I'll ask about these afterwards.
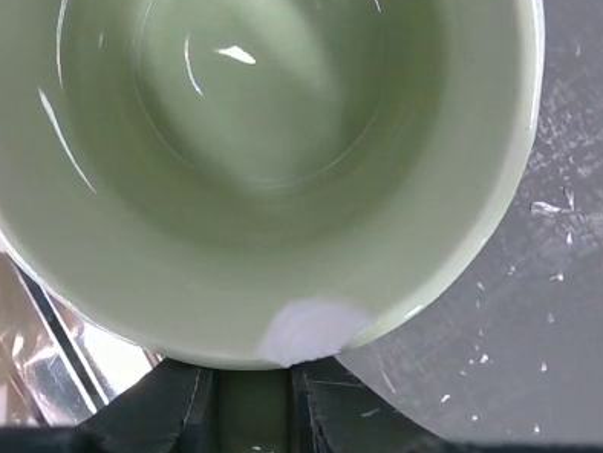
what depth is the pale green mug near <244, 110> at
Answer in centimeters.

15.8 cm

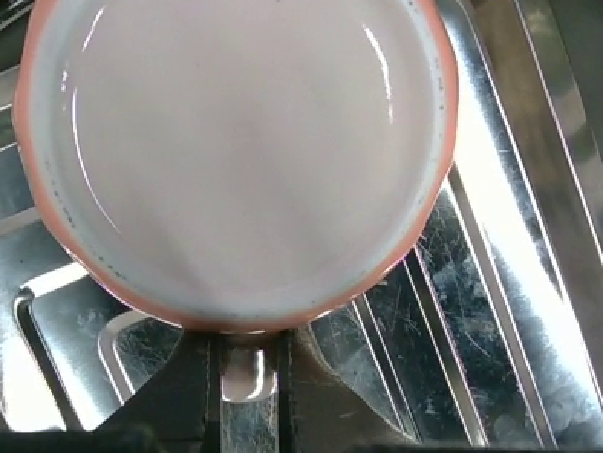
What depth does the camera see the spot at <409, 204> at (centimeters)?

10.7 cm

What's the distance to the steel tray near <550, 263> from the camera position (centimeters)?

20.9 cm

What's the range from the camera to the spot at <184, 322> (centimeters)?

10.6 cm

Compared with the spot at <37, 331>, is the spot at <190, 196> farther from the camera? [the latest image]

no

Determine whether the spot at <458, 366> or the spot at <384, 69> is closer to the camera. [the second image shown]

the spot at <384, 69>

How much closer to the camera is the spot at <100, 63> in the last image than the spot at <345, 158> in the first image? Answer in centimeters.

6.0 cm

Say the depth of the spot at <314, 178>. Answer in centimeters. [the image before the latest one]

15.9 cm

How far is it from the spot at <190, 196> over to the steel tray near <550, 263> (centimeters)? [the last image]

15.0 cm

